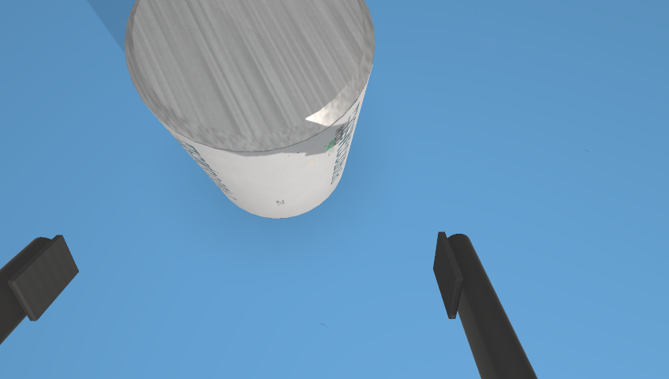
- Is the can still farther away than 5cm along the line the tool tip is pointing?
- no
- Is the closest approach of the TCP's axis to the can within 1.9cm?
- no
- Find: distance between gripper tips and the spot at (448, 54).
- About 19.9cm from the spot at (448, 54).
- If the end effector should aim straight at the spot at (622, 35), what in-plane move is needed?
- Slide 20.9cm to the right and 2.4cm up.
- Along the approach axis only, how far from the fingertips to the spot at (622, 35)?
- 19.6cm along the approach axis.
